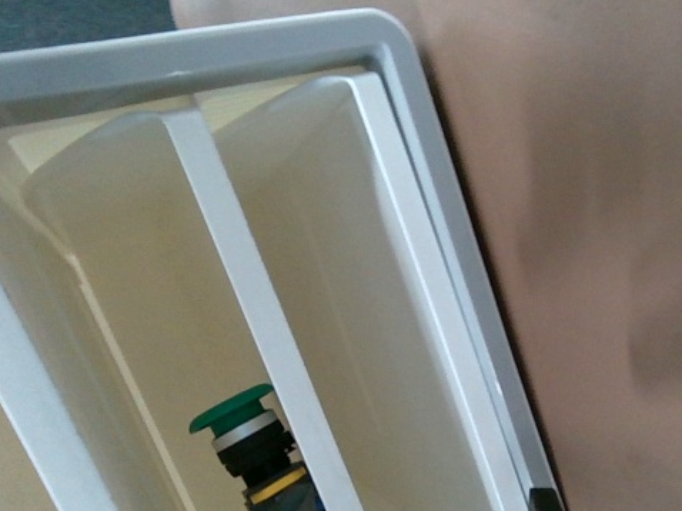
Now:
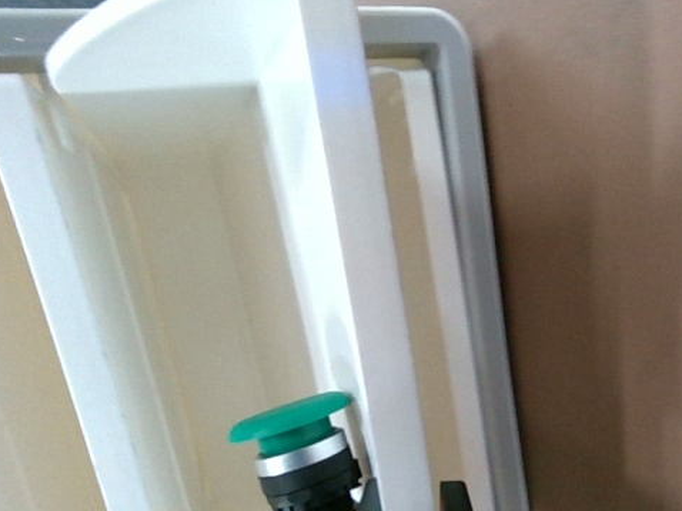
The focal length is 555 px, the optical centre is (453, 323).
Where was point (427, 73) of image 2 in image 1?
[376, 75]
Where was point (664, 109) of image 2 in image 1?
[647, 52]
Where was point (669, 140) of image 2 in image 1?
[659, 84]
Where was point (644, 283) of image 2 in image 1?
[655, 240]
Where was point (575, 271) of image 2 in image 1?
[574, 246]
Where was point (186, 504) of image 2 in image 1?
out of view
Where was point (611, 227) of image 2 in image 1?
[607, 190]
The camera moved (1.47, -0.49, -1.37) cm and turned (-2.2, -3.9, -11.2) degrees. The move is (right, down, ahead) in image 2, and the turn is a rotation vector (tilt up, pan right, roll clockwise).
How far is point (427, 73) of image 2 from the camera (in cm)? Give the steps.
In image 1: (376, 75)
Lens distortion: small
Corrected for the turn = (376, 75) rotated by (2.2, 3.9, 11.2) degrees = (465, 43)
Disparity in x = 465 − 427 = 38 px
Pixels from centre = 465 − 453 = 12 px
Depth = (focal length × move right − pixels from centre × move ahead) ÷ disparity = (555 × 1.47 − 12 × (-1.37)) ÷ 38 = (815.85 − (-16.44)) ÷ 38 = 832.29 ÷ 38 = 21.9 cm
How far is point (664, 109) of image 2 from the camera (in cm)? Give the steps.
In image 1: (647, 52)
Lens distortion: small
Corrected for the turn = (647, 52) rotated by (2.2, 3.9, 11.2) degrees = (749, 66)
Disparity in x = 749 − 664 = 85 px
Pixels from centre = 749 − 453 = 296 px
Depth = (focal length × move right − pixels from centre × move ahead) ÷ disparity = (555 × 1.47 − 296 × (-1.37)) ÷ 85 = (815.85 − (-405.52)) ÷ 85 = 1221.37 ÷ 85 = 14.4 cm
